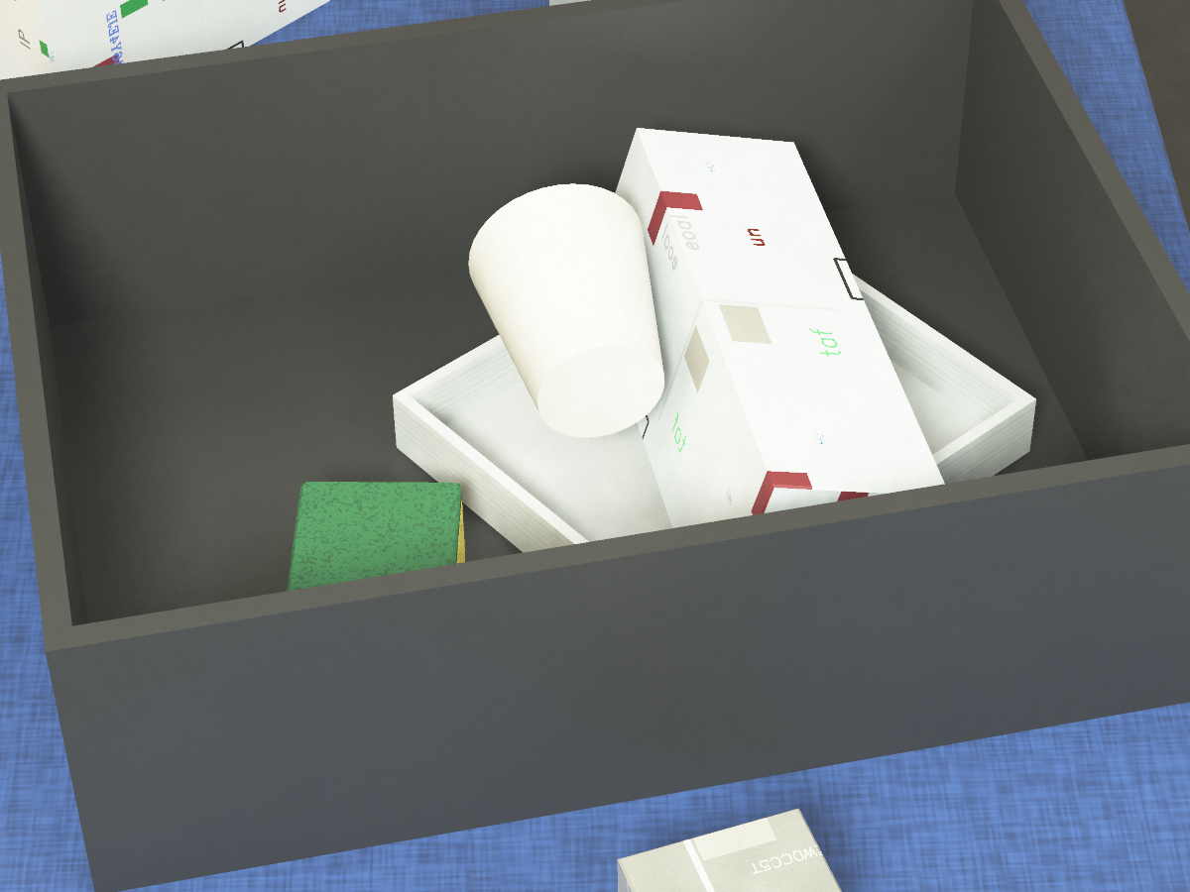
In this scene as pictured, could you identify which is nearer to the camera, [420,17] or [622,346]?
[622,346]

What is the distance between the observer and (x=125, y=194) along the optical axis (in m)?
1.143

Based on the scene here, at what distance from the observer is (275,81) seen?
112.2cm

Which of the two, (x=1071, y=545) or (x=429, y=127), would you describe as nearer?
(x=1071, y=545)

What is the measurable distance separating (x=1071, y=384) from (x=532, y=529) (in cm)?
22.0

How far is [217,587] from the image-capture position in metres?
1.072

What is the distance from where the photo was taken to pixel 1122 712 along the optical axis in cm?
102.6

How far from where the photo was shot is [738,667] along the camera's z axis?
0.965 m

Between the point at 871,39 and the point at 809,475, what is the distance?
25.4cm

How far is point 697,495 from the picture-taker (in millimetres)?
1044

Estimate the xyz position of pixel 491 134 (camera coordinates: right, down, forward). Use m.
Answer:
(-0.041, -0.124, 1.161)

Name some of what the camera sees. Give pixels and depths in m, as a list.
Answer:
- cup (573, 305): 1.047 m

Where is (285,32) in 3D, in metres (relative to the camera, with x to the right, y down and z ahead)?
(-0.142, -0.189, 1.331)

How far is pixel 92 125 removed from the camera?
3.665 ft

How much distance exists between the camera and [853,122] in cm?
119.8

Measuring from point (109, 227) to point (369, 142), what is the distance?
108 mm

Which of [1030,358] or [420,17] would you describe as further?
[420,17]

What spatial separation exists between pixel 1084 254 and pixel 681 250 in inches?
5.92
